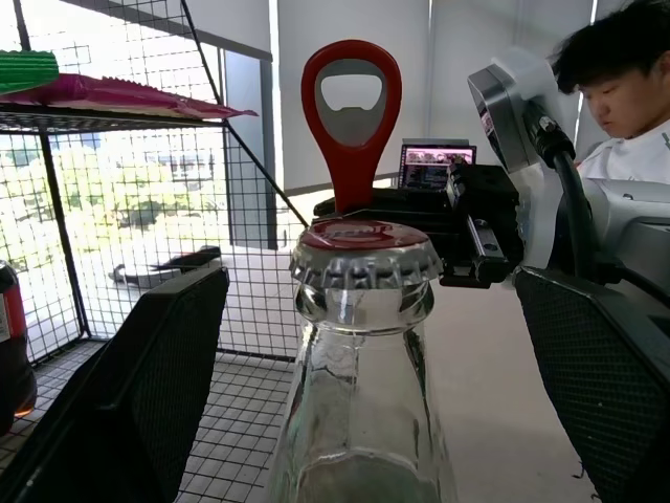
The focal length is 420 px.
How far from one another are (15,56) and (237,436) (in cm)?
23.4

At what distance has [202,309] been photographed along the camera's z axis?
80mm

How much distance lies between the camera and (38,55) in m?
0.141

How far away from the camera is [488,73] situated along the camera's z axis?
16.1 centimetres

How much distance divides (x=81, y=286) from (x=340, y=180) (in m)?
0.342

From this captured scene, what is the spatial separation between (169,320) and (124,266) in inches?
23.24

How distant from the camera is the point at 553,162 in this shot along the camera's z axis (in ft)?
0.451

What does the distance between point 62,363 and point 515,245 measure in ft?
1.274

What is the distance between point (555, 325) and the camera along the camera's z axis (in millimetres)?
82

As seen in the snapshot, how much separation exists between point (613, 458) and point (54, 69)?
0.636 ft

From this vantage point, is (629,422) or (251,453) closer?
(629,422)

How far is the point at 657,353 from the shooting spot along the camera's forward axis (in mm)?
61

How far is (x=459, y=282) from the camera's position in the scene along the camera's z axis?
17.1 centimetres

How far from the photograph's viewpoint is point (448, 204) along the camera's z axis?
0.180m

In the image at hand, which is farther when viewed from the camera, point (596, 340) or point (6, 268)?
point (6, 268)

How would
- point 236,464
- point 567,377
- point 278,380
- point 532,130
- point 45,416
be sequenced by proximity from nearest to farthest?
point 45,416, point 567,377, point 532,130, point 236,464, point 278,380

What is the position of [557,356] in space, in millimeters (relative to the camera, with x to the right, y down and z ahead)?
(44, 21, 81)

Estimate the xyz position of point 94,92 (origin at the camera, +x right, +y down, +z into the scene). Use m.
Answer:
(-0.103, -0.069, 0.175)

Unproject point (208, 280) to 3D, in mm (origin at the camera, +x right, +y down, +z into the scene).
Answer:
(-27, 6, 86)

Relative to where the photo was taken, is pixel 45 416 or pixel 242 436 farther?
pixel 242 436

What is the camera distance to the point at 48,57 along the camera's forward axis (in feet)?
0.471

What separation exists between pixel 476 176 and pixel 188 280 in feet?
0.439

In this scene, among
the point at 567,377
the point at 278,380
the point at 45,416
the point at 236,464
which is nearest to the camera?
the point at 45,416
